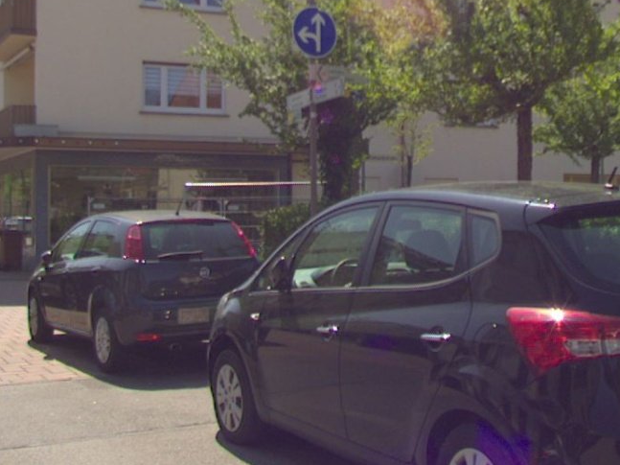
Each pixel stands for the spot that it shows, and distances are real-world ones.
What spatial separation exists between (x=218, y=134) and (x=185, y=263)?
1836cm

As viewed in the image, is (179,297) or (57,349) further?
(57,349)

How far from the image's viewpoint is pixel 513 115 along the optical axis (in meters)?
9.76

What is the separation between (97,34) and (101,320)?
58.5 feet

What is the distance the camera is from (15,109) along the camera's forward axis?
29.4m

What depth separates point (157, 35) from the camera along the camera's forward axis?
26305 millimetres

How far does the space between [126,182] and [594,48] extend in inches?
869

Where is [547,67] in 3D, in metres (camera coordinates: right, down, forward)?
(2.27, -1.53, 9.01)

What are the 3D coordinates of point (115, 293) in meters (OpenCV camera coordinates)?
(-1.83, 0.55, 9.06)

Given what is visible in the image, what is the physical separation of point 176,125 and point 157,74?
1.46 meters

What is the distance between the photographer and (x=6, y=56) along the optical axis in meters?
27.0

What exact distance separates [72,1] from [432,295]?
23057mm

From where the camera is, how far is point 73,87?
83.7ft

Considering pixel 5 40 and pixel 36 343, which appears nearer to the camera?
pixel 36 343

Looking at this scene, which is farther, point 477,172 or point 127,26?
point 477,172

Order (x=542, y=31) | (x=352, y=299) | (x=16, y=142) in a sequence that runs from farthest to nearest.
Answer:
(x=16, y=142) → (x=542, y=31) → (x=352, y=299)

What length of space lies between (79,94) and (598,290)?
2338 centimetres

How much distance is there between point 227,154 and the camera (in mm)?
25469

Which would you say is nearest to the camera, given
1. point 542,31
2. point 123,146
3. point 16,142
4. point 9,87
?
point 542,31

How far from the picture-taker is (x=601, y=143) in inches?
680

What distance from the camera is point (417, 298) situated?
444 centimetres

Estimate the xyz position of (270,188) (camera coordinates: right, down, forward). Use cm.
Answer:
(-133, -145, 3225)

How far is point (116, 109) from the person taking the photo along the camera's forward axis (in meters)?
25.9
